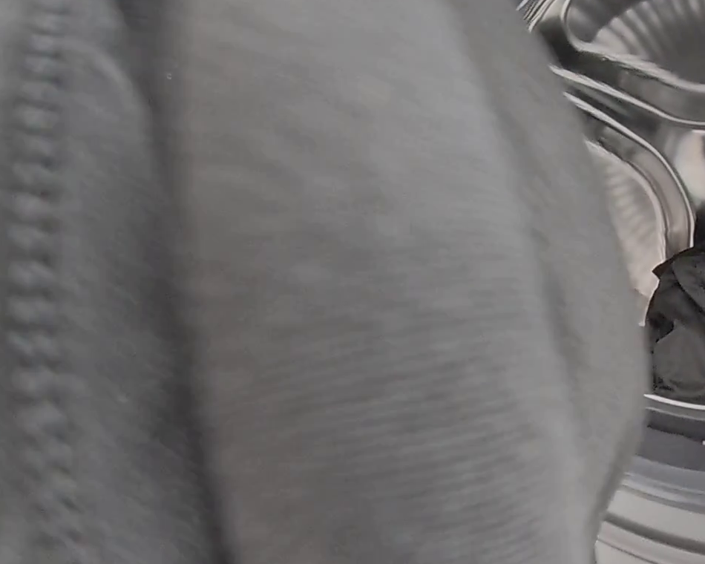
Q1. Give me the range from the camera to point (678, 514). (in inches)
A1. Estimated at 6 in.

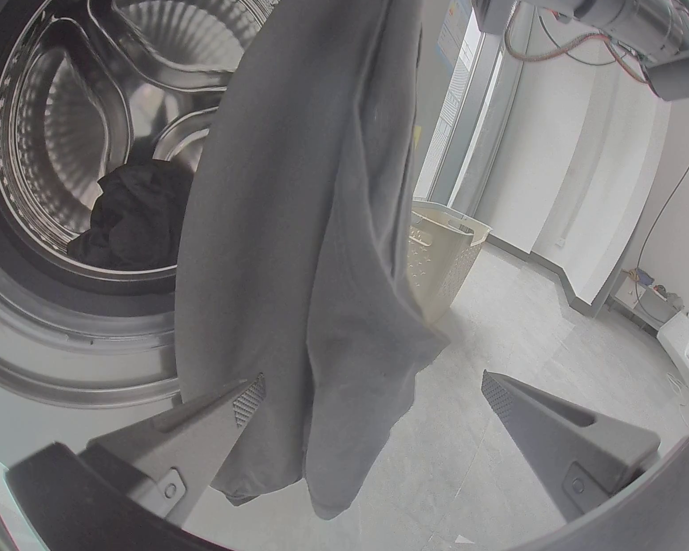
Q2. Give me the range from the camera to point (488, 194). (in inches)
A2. Estimated at 73 in.

